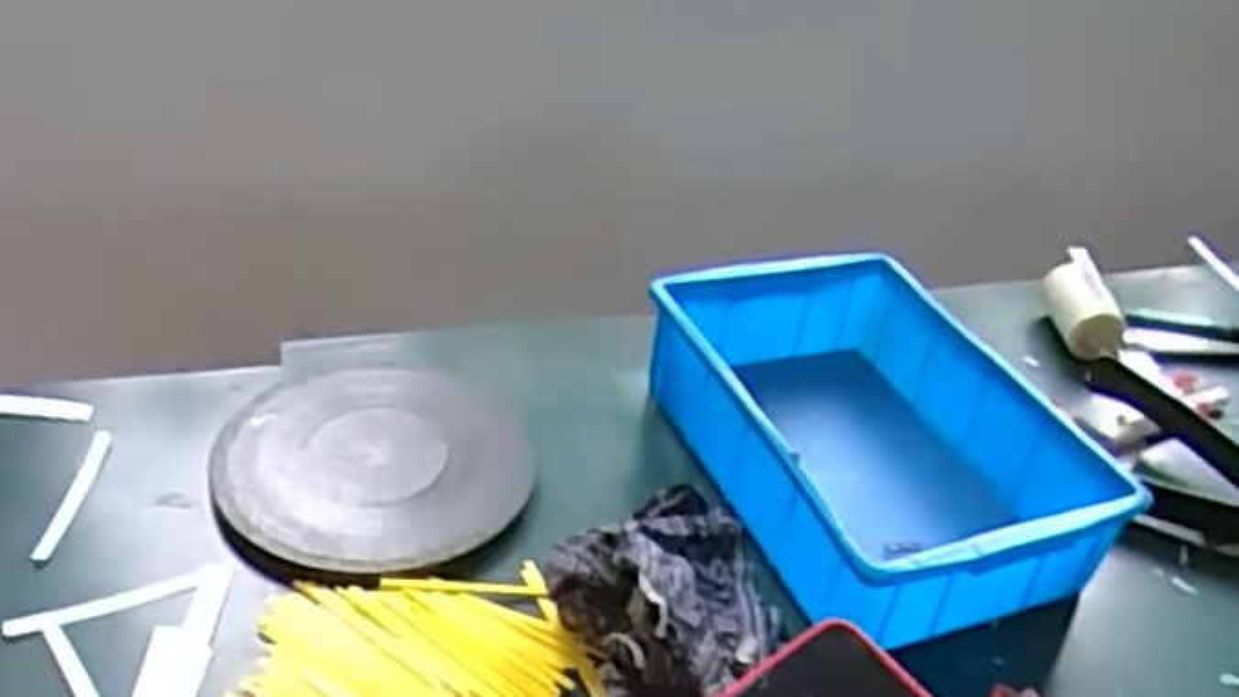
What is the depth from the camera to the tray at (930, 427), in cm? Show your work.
Opposite edges: (670, 274), (1035, 608)
Actual span across the line of sight: about 32.5 cm
Apparent span = sqrt((1035 - 670)^2 + (608 - 274)^2) = 495 px
Focal length: about 1160 px
Depth = focal length * actual span / apparent span = 1160 * 32.5 / 495 = 76.2 cm
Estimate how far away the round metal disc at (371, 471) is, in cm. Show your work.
Opposite edges: (207, 471), (535, 471)
Actual span across the line of sight: about 20.5 cm
Apparent span = 535 - 207 = 328 px
Depth = focal length * actual span / apparent span = 1160 * 20.5 / 328 = 72.5 cm
